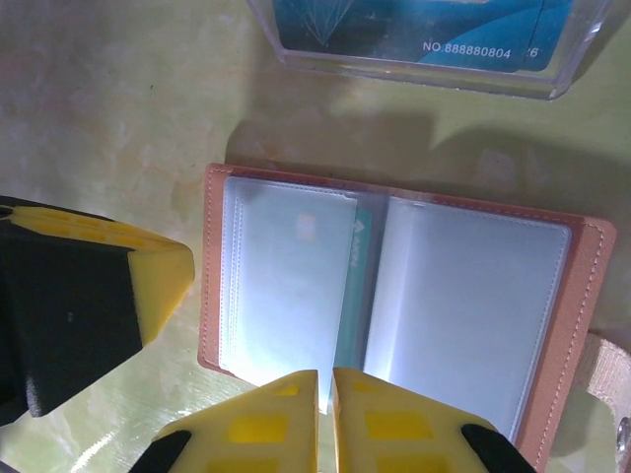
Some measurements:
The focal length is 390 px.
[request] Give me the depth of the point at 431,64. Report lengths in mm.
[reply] 131 mm
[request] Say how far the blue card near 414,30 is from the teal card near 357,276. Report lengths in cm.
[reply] 8.8 cm
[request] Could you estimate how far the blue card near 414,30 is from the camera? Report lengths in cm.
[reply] 12.3 cm
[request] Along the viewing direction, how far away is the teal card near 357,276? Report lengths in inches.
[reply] 5.9 in
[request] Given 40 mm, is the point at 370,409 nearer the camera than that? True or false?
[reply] false
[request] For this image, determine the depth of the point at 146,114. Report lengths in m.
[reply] 0.190 m
